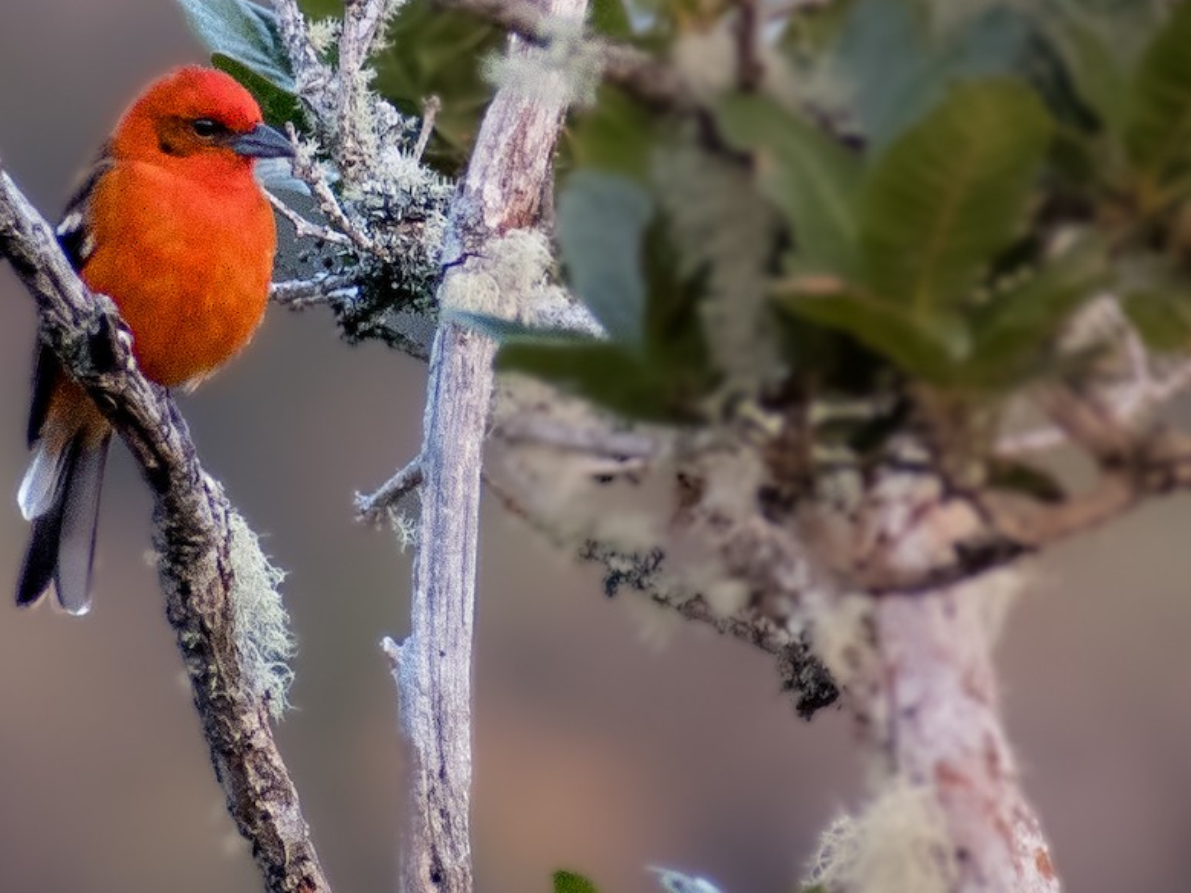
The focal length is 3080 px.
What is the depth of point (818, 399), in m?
0.38
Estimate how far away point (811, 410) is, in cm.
38.4
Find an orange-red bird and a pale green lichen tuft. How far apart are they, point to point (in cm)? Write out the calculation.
Orange-red bird: at (159, 283), depth ≈ 98.3 cm
Pale green lichen tuft: at (260, 618), depth ≈ 78.7 cm
Gap in the image plane ≈ 9.7 cm
Depth gap = 98.3 - 78.7 = 19.6 cm
Total distance = √(gap in the image plane² + depth gap²) = √(9.7² + 19.6²) = 21.9 cm
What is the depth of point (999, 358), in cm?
37.0
